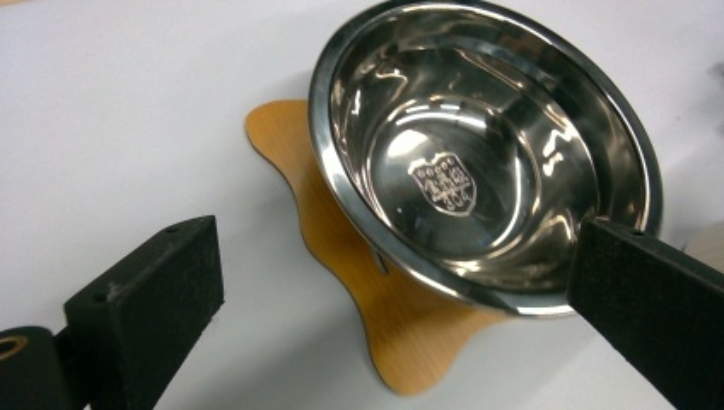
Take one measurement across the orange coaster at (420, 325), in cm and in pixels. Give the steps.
True span ≈ 12.6 cm
Edges: (249, 139), (453, 358)
Apparent span = √((453 - 249)² + (358 - 139)²) = 299 px
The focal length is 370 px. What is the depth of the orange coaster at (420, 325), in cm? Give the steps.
Depth = focal length · true span / apparent span = 370 · 12.6 / 299 = 15.6 cm
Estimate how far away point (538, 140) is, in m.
0.17
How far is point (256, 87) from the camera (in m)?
0.18
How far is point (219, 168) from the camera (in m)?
0.16
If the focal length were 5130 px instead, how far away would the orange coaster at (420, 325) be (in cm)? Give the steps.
Depth = focal length · true span / apparent span = 5130 · 12.6 / 299 = 216.2 cm
